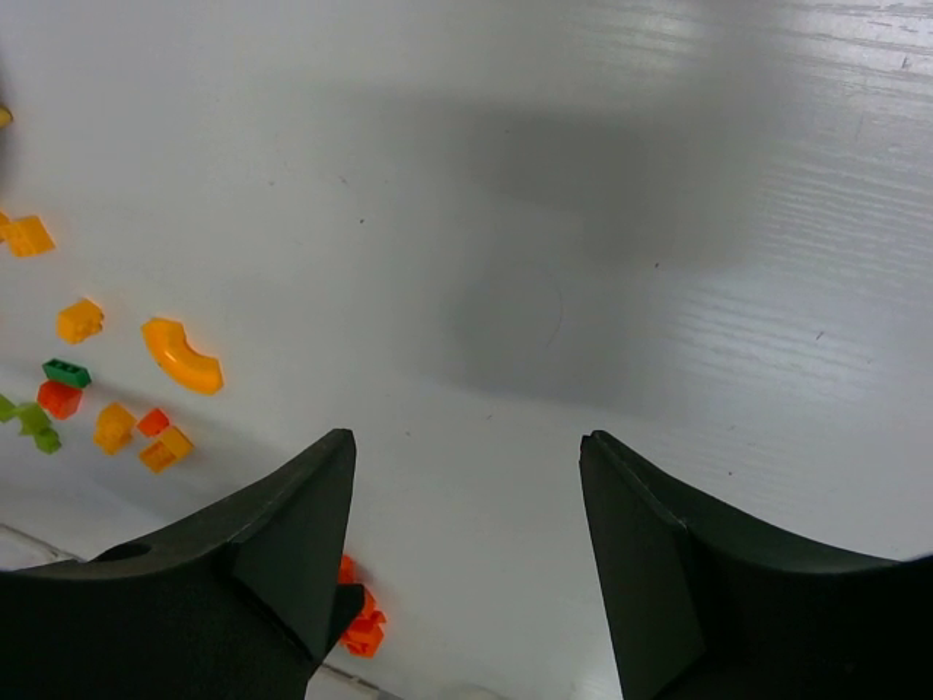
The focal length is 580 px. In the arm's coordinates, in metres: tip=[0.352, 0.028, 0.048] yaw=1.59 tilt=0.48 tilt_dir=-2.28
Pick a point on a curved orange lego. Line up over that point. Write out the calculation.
Curved orange lego: pixel (196, 371)
Where the gripper would land: (534, 327)
Error right in the image ≈ -0.160 m
Error up in the image ≈ -0.049 m
Image right, in the arm's axes = (cos(yaw), sin(yaw)) = (cos(1.59), sin(1.59)) = (-0.019, 1.000)
Image up, in the arm's axes = (-sin(yaw), cos(yaw)) = (-1.000, -0.019)
Move = error right × image right + error up × image up = -0.160 × (-0.019, 1.000) + (-0.049) × (-1.000, -0.019) = (0.052, -0.159) m
New position = tip + move = (0.352, 0.028) + (0.052, -0.159) = (0.404, -0.131) m
Distance to move = √(0.052² + (-0.159)²) = 0.167 m
Lined up to begin with (within 0.02 m)? 0.167 ≥ 0.02, so no
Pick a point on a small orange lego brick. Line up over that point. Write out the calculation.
Small orange lego brick: pixel (82, 320)
Where the gripper would land: (534, 327)
Error right in the image ≈ -0.220 m
Error up in the image ≈ -0.031 m
Image right, in the arm's axes = (cos(yaw), sin(yaw)) = (cos(1.59), sin(1.59)) = (-0.019, 1.000)
Image up, in the arm's axes = (-sin(yaw), cos(yaw)) = (-1.000, -0.019)
Move = error right × image right + error up × image up = -0.220 × (-0.019, 1.000) + (-0.031) × (-1.000, -0.019) = (0.035, -0.219) m
New position = tip + move = (0.352, 0.028) + (0.035, -0.219) = (0.387, -0.191) m
Distance to move = √(0.035² + (-0.219)²) = 0.222 m
Lined up to begin with (within 0.02 m)? 0.222 ≥ 0.02, so no
